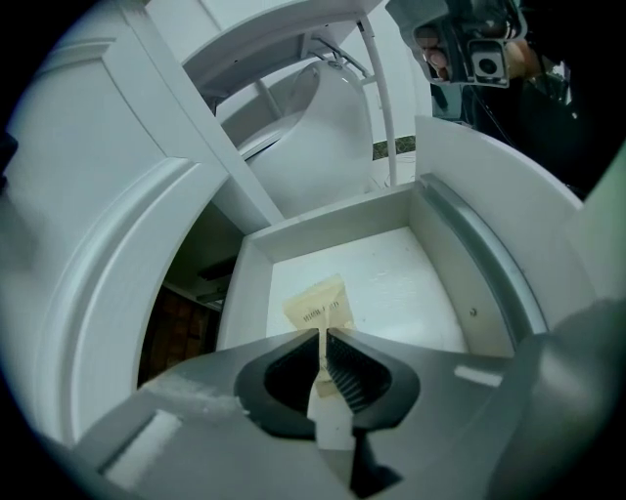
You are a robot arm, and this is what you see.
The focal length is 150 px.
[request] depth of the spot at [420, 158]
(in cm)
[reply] Approximately 14.0cm.
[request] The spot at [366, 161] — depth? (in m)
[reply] Estimated at 0.569m.
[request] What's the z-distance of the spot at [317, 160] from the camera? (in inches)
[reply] 19.3in from the camera.
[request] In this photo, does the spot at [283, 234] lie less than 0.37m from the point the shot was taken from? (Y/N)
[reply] Y.
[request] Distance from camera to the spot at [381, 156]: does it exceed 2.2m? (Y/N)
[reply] N.
